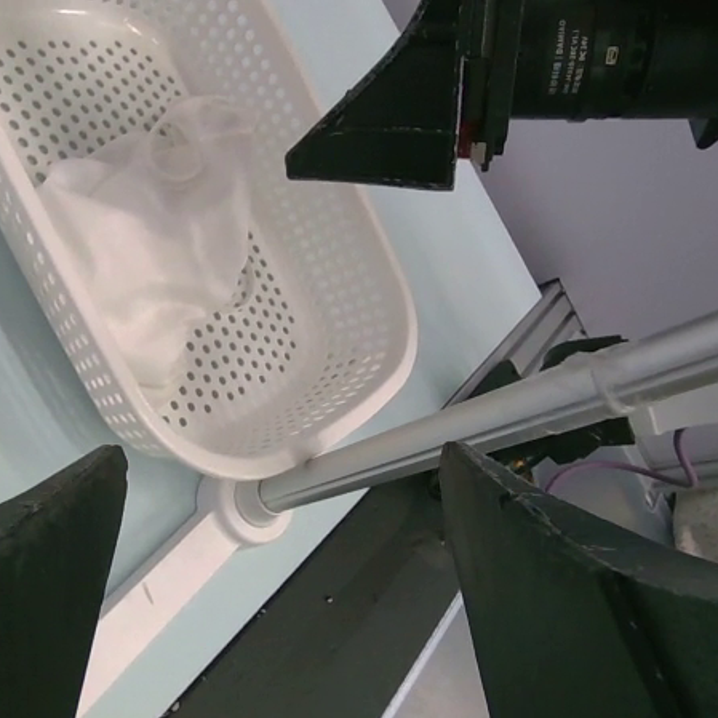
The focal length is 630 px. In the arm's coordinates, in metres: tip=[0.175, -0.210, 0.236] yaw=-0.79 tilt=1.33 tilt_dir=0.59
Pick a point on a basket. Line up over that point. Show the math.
Basket: at (39, 77)
Where the gripper would land: (9, 551)
Gap right in the image ≈ -0.031 m (as if seen from straight overhead; perspective puts the point's pixel right of the landing spot)
Gap up in the image ≈ 0.294 m
Image right, in the arm's axes = (cos(yaw), sin(yaw)) = (cos(-0.79), sin(-0.79)) = (0.704, -0.710)
Image up, in the arm's axes = (-sin(yaw), cos(yaw)) = (0.710, 0.704)
Move = gap right · image right + gap up · image up = -0.031 · (0.704, -0.710) + 0.294 · (0.710, 0.704) = (0.187, 0.229) m
Goal = tip + move = (0.175, -0.210) + (0.187, 0.229) = (0.362, 0.019) m
Distance to move = √(0.187² + 0.229²) = 0.296 m
Already lined up (within 0.02 m)? 0.296 ≥ 0.02, so no
